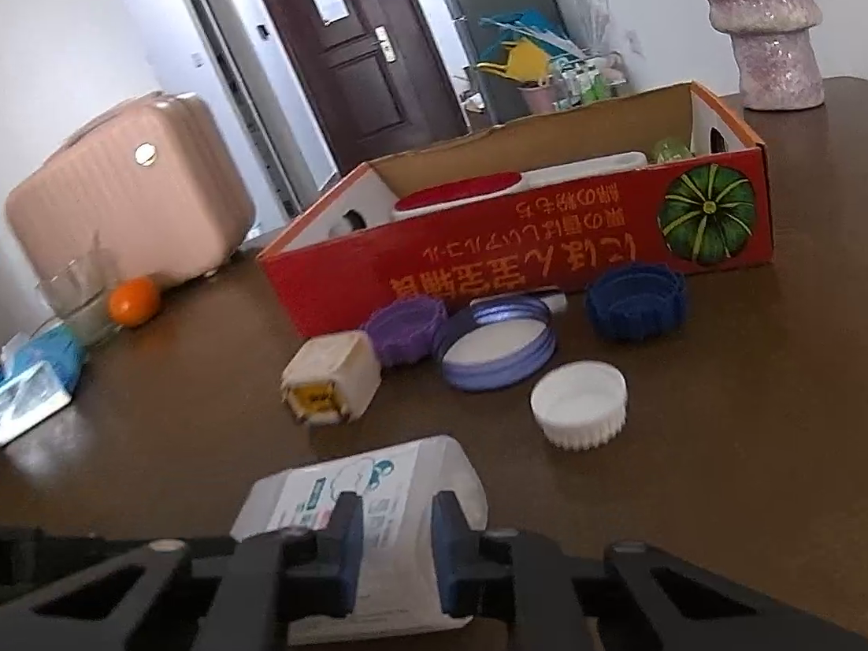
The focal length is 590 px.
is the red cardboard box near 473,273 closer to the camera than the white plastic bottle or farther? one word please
Farther.
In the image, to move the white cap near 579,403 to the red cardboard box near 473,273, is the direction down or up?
Up.
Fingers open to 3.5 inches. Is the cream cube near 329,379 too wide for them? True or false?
False.
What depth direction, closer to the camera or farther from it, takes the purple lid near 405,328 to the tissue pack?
Farther.
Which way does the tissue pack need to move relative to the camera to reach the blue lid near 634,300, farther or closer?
Closer.
